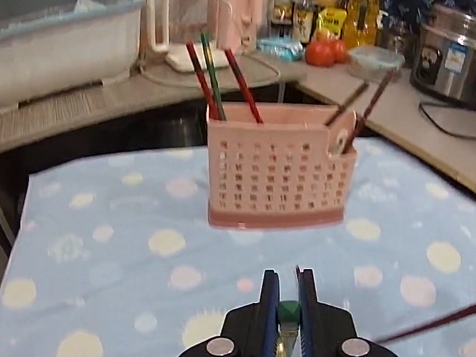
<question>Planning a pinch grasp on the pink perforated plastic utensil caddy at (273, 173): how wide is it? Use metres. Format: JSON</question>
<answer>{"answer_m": 0.180}</answer>
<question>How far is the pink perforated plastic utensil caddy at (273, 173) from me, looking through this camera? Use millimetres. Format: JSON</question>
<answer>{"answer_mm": 412}</answer>
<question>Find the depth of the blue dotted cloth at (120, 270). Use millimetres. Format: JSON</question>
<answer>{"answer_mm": 363}</answer>
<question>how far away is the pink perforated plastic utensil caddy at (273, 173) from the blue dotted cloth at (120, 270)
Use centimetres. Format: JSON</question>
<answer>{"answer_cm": 21.7}</answer>
